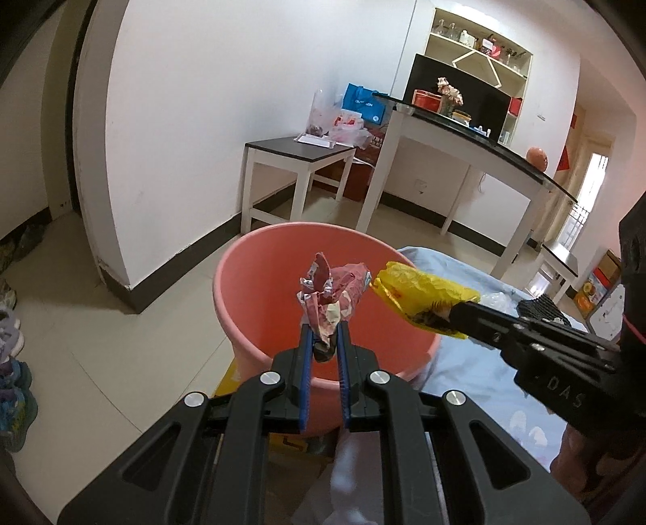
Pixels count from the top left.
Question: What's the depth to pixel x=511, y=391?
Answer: about 20.3 centimetres

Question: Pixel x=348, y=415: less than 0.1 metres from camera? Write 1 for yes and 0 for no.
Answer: 1

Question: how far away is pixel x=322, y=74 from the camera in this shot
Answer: about 126.2 centimetres

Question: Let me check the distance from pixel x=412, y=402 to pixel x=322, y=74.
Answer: about 175.3 centimetres

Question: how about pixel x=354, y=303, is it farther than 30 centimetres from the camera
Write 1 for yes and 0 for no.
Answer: 0

